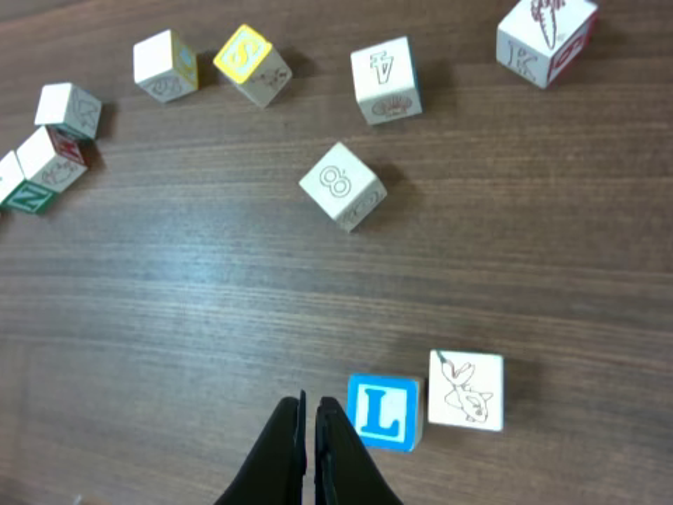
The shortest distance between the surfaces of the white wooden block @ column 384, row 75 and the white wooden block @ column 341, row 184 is 0.023 meters.
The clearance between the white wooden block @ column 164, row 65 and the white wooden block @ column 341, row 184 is 0.123 meters.
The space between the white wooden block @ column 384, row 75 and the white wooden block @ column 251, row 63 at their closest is 0.049 meters.
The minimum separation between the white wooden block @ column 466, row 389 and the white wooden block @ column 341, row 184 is 0.076 meters.
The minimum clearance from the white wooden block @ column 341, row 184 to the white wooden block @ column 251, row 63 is 0.072 meters.
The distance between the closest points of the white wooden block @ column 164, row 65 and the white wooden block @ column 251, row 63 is 0.033 meters.
